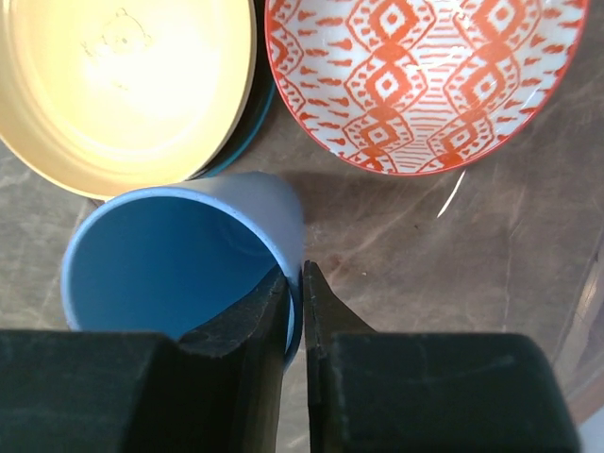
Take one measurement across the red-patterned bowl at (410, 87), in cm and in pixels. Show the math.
True size: about 11.0 cm
Edge pixels: (278, 87), (555, 87)
Apparent size = 555 - 278 = 277 px
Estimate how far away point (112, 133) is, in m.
0.256
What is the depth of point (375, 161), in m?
0.171
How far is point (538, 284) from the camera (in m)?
0.274
